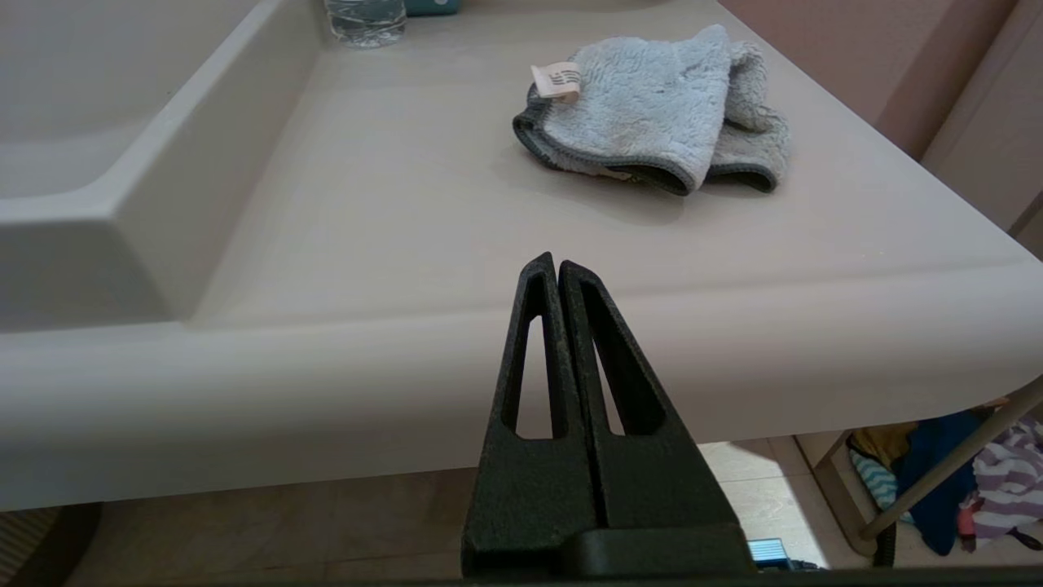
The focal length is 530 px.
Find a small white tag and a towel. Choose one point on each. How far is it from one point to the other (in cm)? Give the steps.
Small white tag: pixel (556, 78), depth ≈ 26.1 cm
Towel: pixel (668, 125), depth ≈ 25.7 cm
Gap in the image plane ≈ 6.0 cm
Depth gap = 26.1 − 25.7 = 0.4 cm
Distance = √(gap in the image plane² + depth gap²) = √(6.0² + 0.4²) = 6.0 cm
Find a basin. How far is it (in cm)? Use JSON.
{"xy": [150, 88], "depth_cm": 42.7}
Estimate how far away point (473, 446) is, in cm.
21.7
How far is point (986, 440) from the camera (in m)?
0.77
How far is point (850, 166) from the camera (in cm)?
29.5
